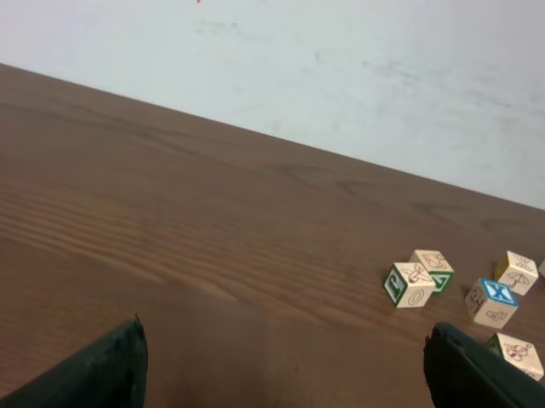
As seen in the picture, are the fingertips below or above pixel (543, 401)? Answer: above
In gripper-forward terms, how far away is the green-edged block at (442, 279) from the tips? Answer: about 0.230m
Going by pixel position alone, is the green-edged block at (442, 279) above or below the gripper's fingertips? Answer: above
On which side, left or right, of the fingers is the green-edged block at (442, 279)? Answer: right
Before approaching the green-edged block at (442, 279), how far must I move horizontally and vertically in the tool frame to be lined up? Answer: right 0.146m and down 0.155m
